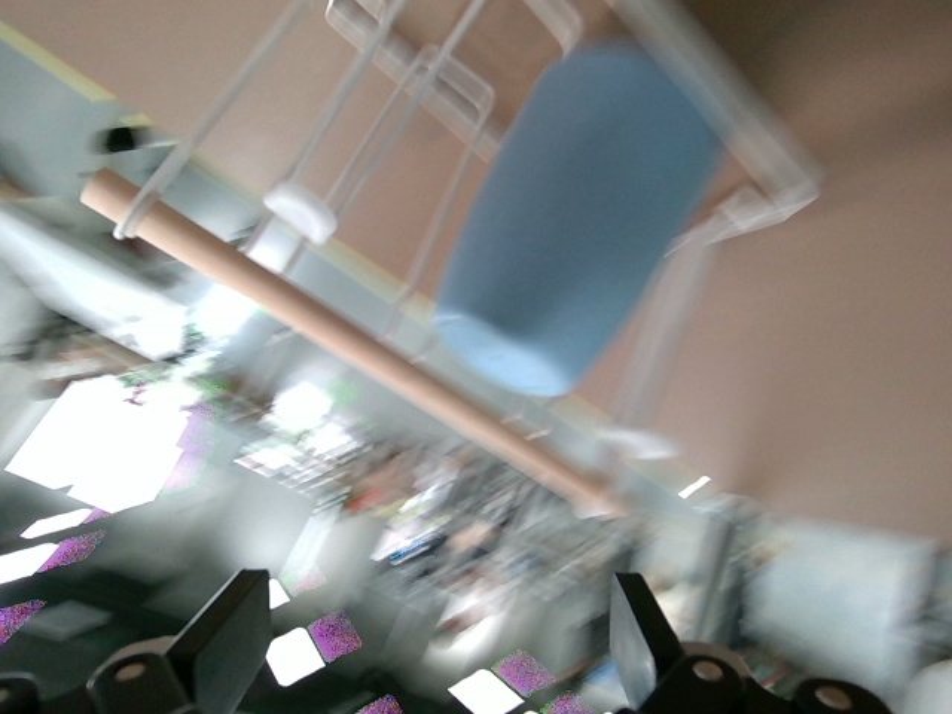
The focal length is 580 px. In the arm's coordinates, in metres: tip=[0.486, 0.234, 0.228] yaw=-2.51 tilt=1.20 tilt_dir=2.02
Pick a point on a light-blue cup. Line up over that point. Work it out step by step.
Light-blue cup: at (580, 223)
Where the gripper would land: (688, 28)
Error right in the picture ~ -0.007 m
Error up in the picture ~ -0.005 m
Picture right, in the arm's axes = (cos(yaw), sin(yaw)) = (cos(-2.51), sin(-2.51)) = (-0.807, -0.590)
Picture up, in the arm's axes = (-sin(yaw), cos(yaw)) = (0.590, -0.807)
Move = error right * picture right + error up * picture up = -0.007 * (-0.807, -0.590) + (-0.005) * (0.590, -0.807) = (0.003, 0.008) m
Goal = tip + move = (0.486, 0.234) + (0.003, 0.008) = (0.489, 0.242) m
Distance to move = sqrt(0.003**2 + 0.008**2) = 0.009 m
Already lined up (within 0.02 m)? 0.009 < 0.02, so yes
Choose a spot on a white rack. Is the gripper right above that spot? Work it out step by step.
White rack: at (403, 89)
Where the gripper would land: (688, 28)
Error right in the picture ~ -0.139 m
Error up in the picture ~ -0.088 m
Picture right, in the arm's axes = (cos(yaw), sin(yaw)) = (cos(-2.51), sin(-2.51)) = (-0.807, -0.590)
Picture up, in the arm's axes = (-sin(yaw), cos(yaw)) = (0.590, -0.807)
Move = error right * picture right + error up * picture up = -0.139 * (-0.807, -0.590) + (-0.088) * (0.590, -0.807) = (0.060, 0.153) m
Goal = tip + move = (0.486, 0.234) + (0.060, 0.153) = (0.546, 0.387) m
Distance to move = sqrt(0.060**2 + 0.153**2) = 0.164 m
Lined up (within 0.02 m)? 0.164 >= 0.02, so no
